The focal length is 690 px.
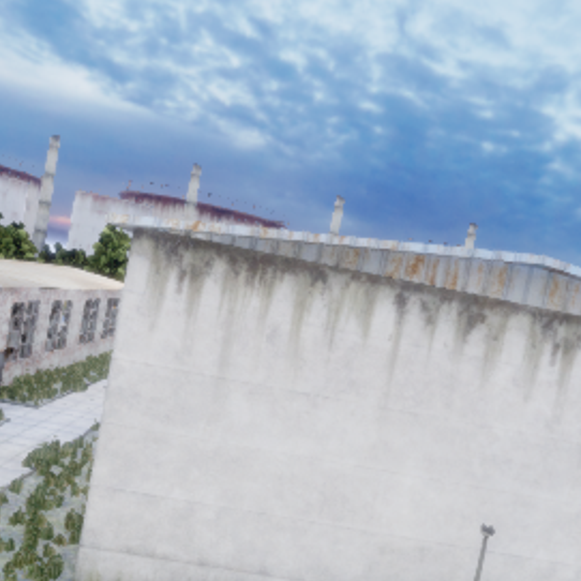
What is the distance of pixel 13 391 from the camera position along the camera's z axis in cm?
3322

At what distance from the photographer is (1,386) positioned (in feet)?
111

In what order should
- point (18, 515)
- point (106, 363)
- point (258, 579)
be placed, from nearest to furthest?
1. point (258, 579)
2. point (18, 515)
3. point (106, 363)

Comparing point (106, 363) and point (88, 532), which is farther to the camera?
point (106, 363)

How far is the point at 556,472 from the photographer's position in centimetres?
1422

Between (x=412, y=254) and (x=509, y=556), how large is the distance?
6.92m

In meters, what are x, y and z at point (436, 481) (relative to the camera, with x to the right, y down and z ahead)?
(3.17, 4.17, 14.22)

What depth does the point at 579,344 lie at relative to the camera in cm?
1425

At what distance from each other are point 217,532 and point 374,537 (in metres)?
3.34

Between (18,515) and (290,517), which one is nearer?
(290,517)

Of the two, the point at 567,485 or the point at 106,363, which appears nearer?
the point at 567,485

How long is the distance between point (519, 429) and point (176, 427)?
23.9 feet

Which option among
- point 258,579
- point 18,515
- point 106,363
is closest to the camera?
point 258,579

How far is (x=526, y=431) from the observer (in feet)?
46.7

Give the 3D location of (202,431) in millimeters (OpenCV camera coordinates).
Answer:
(-1786, 3035, 14242)

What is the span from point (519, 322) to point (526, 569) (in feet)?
17.8

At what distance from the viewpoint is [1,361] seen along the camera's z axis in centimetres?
3137

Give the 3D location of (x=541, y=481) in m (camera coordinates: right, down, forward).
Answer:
(5.49, 4.21, 14.22)

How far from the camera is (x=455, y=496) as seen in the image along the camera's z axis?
14219 mm

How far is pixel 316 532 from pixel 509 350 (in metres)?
5.67

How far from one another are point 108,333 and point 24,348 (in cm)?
1466

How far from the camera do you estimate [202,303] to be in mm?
14267

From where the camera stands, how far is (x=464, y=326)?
14.3m
